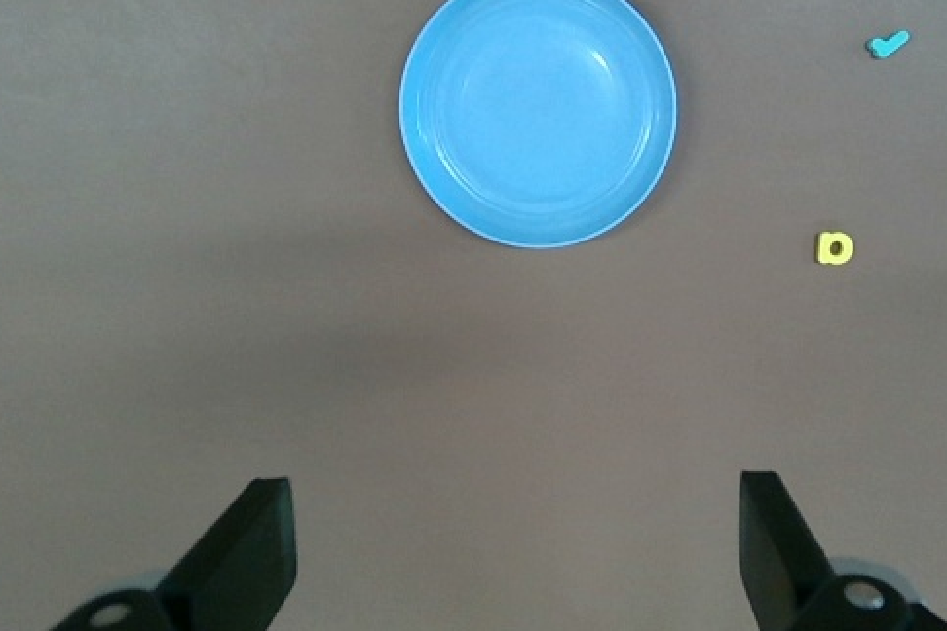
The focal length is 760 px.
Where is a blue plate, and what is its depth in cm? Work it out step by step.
Position in the image: (538, 108)
Edges: (398, 109), (677, 109)
Size in the image = 677 - 398 = 279 px
Actual size: about 19.9 cm
Depth = focal length * actual size / size in the image = 760 * 19.9 / 279 = 54.2 cm
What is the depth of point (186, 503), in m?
0.616
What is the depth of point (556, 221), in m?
0.560
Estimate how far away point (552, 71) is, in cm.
55.0
